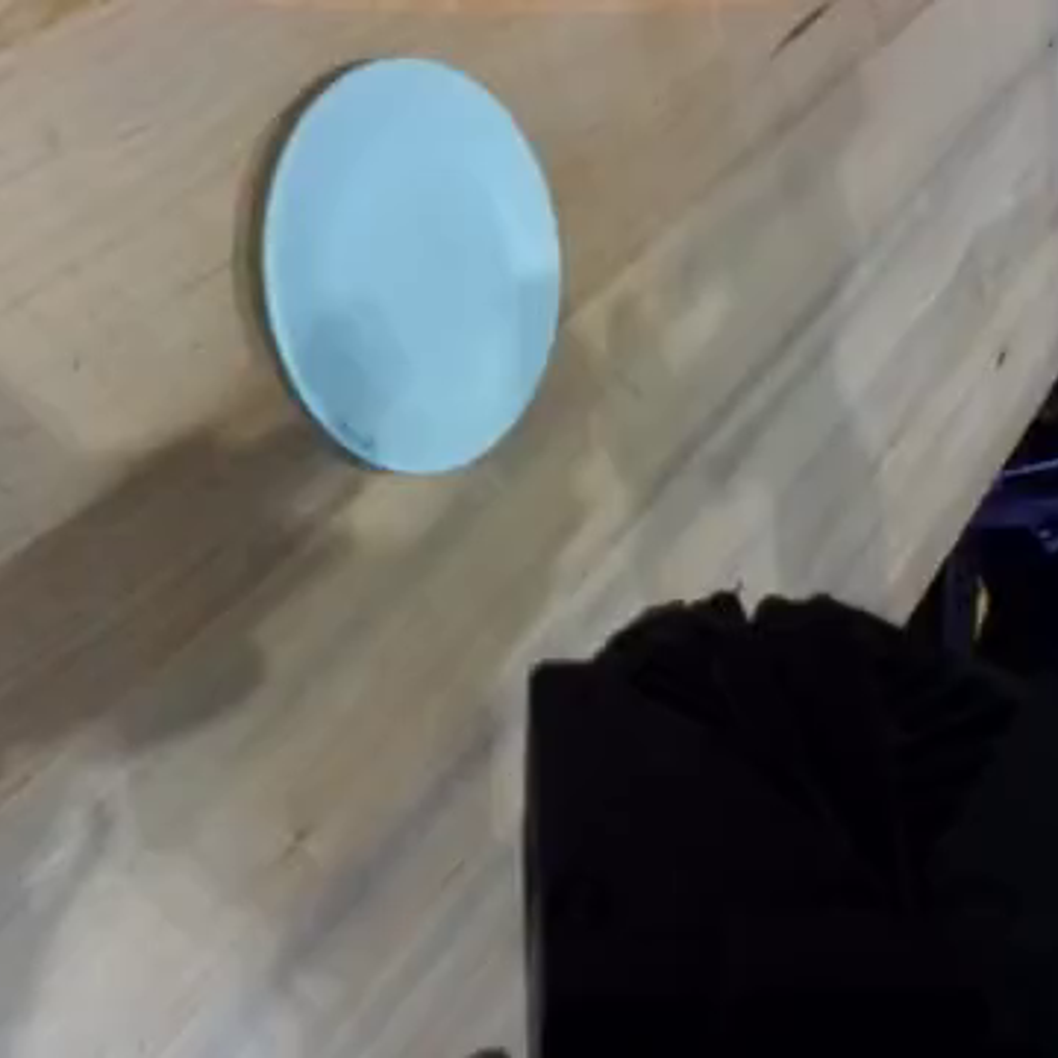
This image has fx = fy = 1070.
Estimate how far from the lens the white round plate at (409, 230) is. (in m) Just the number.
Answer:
0.302
